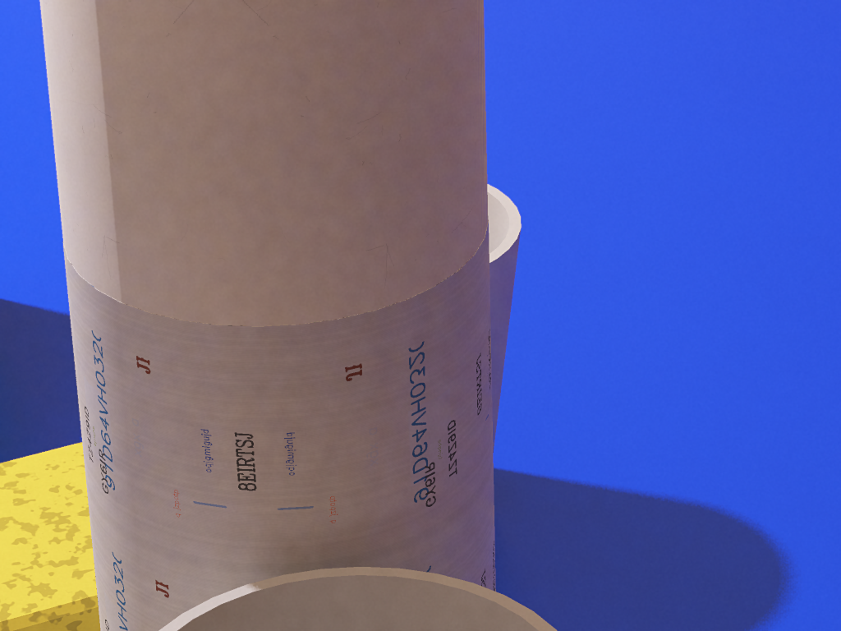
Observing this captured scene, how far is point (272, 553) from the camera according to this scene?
0.608 m

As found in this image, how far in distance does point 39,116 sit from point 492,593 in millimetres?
485

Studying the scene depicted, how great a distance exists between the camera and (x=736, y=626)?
0.758 metres

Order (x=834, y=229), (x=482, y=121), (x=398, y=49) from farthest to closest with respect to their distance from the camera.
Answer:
(x=834, y=229)
(x=482, y=121)
(x=398, y=49)

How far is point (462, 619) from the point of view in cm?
59.8

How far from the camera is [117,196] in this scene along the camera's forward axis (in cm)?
58.0

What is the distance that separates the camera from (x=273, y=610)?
60.0 cm

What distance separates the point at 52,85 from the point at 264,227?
54 millimetres

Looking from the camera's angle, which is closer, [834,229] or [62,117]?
[62,117]

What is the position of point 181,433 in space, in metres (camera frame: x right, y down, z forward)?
(-0.048, 0.024, 0.599)

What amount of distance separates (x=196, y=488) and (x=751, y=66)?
496 mm

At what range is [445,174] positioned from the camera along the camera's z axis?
58.7cm

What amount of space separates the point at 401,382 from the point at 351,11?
0.082 meters

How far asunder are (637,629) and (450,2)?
23.8 centimetres

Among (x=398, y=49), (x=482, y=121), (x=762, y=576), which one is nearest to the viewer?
(x=398, y=49)

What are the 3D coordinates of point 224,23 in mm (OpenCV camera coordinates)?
(-36, -54, 552)

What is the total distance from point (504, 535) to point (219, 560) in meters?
0.197

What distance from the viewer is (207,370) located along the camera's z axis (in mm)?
589

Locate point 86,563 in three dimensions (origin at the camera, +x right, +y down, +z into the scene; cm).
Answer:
(-8.0, 5.9, 71.7)

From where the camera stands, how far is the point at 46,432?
851 mm

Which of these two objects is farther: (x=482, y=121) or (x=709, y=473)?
(x=709, y=473)

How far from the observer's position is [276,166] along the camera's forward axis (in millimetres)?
566

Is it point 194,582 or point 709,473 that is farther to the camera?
point 709,473
